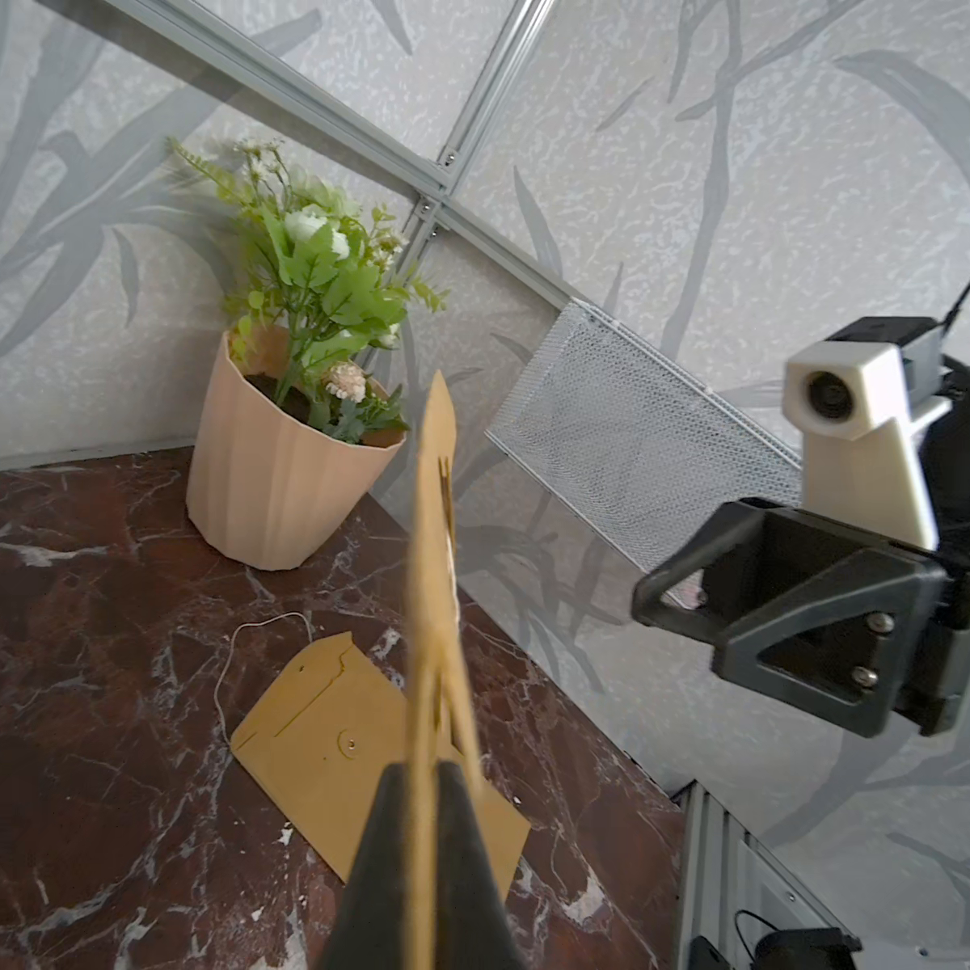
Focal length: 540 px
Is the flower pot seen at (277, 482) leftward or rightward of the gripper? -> The answer is left.
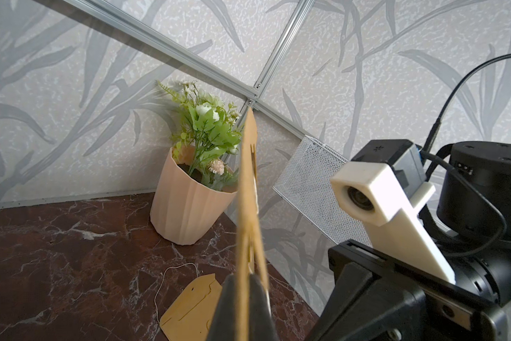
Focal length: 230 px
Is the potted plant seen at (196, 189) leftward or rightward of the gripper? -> The answer is left.
